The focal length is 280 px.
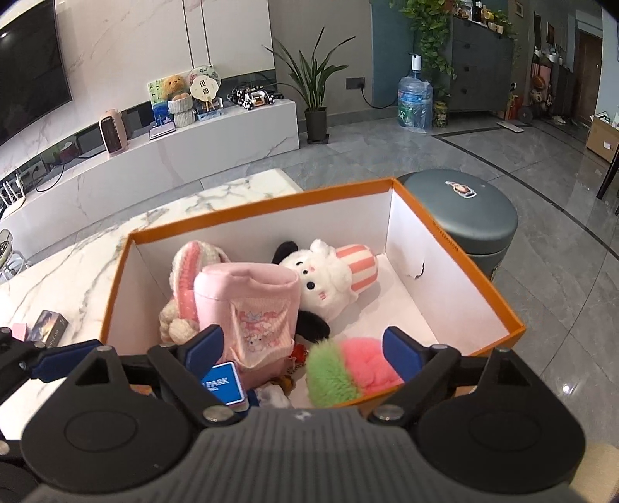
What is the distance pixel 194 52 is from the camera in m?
1.205

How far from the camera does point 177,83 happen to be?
1.211 m

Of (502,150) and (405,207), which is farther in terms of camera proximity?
(502,150)

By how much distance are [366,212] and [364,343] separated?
0.508 feet

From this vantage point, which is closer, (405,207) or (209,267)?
(209,267)

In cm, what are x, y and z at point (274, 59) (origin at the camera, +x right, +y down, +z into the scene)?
(-18.0, -122.4, 144.7)

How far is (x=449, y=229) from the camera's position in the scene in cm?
42.3

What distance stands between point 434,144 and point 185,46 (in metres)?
1.628

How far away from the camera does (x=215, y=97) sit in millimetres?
1347

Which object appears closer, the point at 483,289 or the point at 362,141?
the point at 483,289

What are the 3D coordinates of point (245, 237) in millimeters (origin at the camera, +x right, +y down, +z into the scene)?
(-61, -24, 293)

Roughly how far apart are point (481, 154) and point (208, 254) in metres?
1.928

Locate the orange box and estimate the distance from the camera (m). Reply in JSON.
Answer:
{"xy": [457, 255], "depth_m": 0.213}

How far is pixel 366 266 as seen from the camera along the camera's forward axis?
0.923 feet

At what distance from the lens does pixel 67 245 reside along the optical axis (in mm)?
1166

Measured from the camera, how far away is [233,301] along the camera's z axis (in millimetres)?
197

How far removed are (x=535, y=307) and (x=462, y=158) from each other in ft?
3.721

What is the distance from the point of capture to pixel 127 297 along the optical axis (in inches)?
8.88
